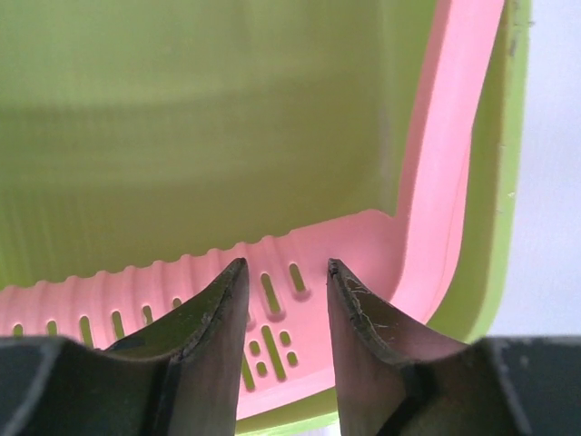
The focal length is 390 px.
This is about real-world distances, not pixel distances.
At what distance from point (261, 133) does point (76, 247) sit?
0.409 feet

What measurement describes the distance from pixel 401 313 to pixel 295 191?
14.0cm

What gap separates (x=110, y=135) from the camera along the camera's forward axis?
0.209 meters

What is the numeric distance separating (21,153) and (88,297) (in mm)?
90

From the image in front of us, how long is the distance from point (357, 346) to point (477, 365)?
4.4cm

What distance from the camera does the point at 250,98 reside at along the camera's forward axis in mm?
207

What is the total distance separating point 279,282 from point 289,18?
0.435ft

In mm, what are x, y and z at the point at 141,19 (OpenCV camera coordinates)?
(-74, -99, 193)

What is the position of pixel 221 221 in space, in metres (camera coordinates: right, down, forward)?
(-0.040, 0.002, 0.226)

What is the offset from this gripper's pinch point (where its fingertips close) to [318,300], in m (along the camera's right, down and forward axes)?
(0.012, 0.014, 0.007)

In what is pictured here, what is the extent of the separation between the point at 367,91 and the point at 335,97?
17 mm

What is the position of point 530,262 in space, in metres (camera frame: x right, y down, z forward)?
(0.157, 0.029, 0.253)

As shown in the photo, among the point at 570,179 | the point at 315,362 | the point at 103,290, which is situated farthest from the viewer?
the point at 570,179

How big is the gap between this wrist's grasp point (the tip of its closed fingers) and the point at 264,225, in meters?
0.080

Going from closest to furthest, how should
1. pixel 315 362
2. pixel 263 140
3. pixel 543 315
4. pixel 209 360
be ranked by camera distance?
1. pixel 209 360
2. pixel 315 362
3. pixel 263 140
4. pixel 543 315

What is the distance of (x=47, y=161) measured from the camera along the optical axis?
8.26 inches

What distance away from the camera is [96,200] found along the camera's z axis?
0.218m

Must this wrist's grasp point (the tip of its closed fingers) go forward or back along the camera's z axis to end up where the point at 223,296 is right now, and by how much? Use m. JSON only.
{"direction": "back", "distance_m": 0.046}

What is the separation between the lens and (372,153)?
0.717ft

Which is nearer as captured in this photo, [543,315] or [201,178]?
[201,178]

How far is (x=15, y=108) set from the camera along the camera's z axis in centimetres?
20.0

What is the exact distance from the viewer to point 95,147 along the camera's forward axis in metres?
0.210

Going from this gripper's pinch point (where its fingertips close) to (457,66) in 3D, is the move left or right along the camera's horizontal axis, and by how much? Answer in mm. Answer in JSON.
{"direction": "right", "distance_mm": 56}

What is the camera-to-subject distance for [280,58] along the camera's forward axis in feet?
0.664

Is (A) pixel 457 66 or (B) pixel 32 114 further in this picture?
(B) pixel 32 114

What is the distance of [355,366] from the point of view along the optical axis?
3.08 inches

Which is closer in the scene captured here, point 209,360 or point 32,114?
point 209,360
